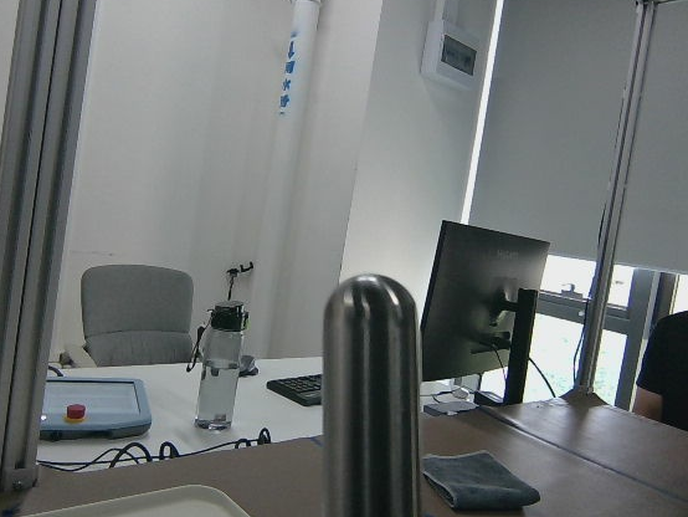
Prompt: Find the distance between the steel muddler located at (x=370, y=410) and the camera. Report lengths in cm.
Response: 11.3 cm.

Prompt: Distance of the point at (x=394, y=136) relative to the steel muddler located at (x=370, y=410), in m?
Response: 2.572 m.

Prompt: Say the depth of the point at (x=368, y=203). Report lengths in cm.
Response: 256.3 cm.

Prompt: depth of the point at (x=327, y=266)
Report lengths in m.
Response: 2.561 m.

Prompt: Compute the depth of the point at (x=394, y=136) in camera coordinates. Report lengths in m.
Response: 2.608 m.

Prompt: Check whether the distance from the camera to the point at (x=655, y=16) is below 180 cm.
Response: Yes.

